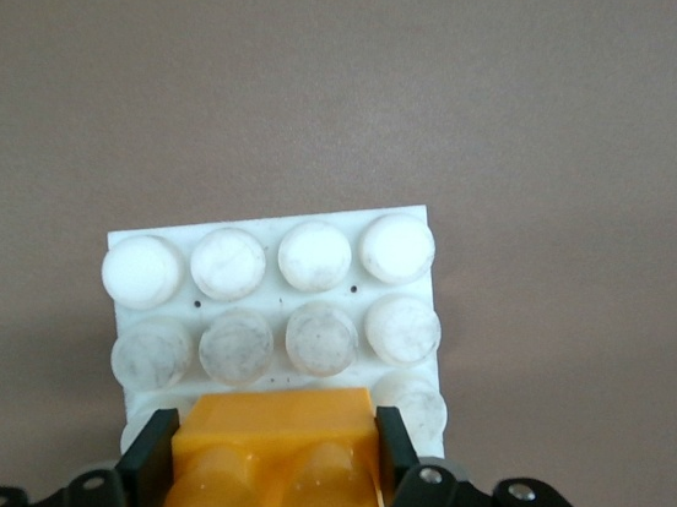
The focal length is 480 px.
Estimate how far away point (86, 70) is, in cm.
18.8
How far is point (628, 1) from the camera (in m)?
0.200
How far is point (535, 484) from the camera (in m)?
0.104
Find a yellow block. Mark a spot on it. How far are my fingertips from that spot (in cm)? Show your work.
Where the fingertips would meet: at (278, 428), depth ≈ 16.4 cm
Yellow block: at (283, 461), depth ≈ 13.6 cm
Ahead = object depth - fingertip depth = 13.6 - 16.4 = -2.8 cm
Right of the fingertips ≈ 0.3 cm
Down from the fingertips ≈ -0.1 cm
Straight-line distance = sqrt(ahead^2 + right^2 + down^2) = sqrt((-2.8)^2 + 0.3^2 + (-0.1)^2) = 2.8 cm
